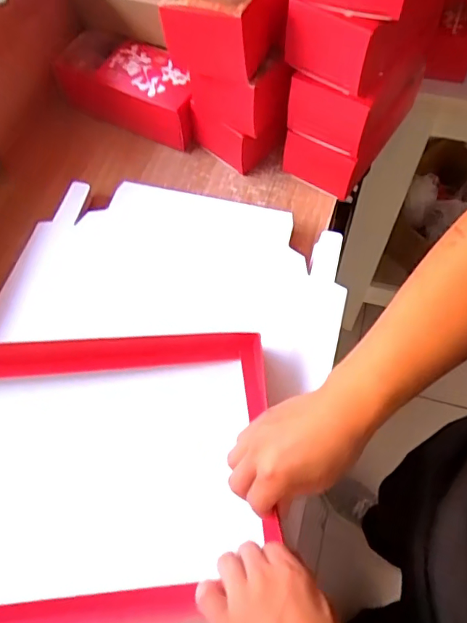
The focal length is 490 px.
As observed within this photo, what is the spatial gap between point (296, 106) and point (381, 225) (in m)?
0.628

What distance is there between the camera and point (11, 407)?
0.429m

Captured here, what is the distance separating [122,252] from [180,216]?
0.265 ft

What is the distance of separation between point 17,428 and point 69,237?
0.231 meters

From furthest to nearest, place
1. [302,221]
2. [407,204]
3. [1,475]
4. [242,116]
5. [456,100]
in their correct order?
[407,204], [456,100], [302,221], [242,116], [1,475]

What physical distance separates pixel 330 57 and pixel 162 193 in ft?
0.764

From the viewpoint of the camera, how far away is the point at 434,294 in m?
0.329

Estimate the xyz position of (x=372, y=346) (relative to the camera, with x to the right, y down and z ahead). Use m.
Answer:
(0.102, 0.026, 0.358)

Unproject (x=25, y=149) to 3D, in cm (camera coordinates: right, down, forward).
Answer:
(-25.7, -20.0, 60.3)

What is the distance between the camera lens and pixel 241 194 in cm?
60.4

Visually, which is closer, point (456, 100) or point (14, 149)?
point (14, 149)

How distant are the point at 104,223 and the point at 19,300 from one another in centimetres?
12.9

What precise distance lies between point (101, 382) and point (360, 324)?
0.993 m

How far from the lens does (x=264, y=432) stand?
382 mm

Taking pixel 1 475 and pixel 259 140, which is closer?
pixel 1 475

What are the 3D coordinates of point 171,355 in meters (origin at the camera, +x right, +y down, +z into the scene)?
(-0.059, 0.042, 0.463)

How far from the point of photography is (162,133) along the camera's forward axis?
0.624 m

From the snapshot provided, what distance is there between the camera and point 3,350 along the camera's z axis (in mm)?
425

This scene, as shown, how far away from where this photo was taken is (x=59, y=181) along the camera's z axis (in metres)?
0.611

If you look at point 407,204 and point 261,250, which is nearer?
point 261,250

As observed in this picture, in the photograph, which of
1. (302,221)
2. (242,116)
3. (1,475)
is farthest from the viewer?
(302,221)

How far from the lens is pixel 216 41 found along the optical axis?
1.503 ft

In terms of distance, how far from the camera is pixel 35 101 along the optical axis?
61.6 cm
